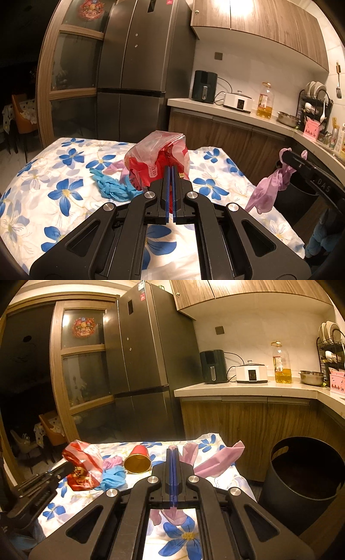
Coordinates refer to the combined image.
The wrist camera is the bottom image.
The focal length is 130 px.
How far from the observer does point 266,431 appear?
2.159ft

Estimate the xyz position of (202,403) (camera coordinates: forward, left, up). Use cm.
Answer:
(87.3, -20.7, 11.4)

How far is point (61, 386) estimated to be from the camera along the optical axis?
866 millimetres

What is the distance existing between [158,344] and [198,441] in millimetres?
687

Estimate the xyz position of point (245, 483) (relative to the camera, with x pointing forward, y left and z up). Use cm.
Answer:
(25.0, -17.3, -14.6)

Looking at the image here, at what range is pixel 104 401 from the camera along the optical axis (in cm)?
125.8

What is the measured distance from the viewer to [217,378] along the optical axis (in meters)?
1.010

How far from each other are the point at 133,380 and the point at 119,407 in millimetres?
380

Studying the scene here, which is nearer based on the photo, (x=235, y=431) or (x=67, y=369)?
(x=235, y=431)

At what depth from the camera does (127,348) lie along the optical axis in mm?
919

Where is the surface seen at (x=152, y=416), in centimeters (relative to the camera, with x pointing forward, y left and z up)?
(100.8, 14.5, 3.3)

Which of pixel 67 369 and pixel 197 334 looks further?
pixel 197 334

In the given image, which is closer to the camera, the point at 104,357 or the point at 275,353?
the point at 275,353

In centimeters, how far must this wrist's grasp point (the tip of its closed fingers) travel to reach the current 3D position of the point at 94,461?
14.8

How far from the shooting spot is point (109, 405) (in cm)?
134.6

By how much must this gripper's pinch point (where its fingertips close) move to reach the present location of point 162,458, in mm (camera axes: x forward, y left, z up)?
(293, 29, -84)

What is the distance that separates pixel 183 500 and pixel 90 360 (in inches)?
59.63

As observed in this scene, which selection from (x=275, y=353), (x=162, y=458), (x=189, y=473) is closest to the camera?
(x=189, y=473)

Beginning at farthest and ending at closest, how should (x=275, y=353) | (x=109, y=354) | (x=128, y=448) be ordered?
(x=109, y=354) → (x=275, y=353) → (x=128, y=448)

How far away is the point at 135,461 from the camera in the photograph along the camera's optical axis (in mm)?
352

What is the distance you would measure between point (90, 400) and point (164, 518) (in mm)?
1283

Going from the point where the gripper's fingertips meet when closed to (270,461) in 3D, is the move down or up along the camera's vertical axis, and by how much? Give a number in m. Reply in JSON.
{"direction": "down", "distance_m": 0.044}

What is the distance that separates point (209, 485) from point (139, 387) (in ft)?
3.279

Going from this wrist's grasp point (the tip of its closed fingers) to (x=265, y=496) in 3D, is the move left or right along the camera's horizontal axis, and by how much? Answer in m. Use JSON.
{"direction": "right", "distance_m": 0.198}

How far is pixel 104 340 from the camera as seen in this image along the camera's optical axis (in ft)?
3.580

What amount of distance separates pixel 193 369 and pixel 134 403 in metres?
0.624

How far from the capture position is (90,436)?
3.881ft
